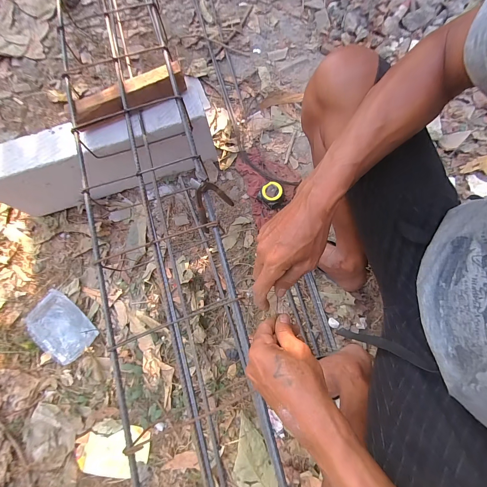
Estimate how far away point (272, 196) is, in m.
0.708
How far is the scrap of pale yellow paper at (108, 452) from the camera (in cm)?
62.5
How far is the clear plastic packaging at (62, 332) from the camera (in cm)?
71.0
